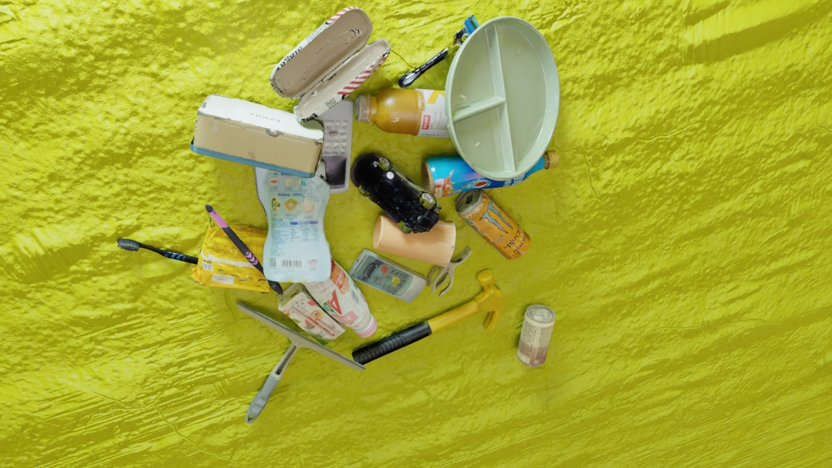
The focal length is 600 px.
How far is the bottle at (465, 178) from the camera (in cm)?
94.7
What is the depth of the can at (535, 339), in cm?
116.7
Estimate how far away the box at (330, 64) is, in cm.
80.1
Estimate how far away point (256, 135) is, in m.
0.781
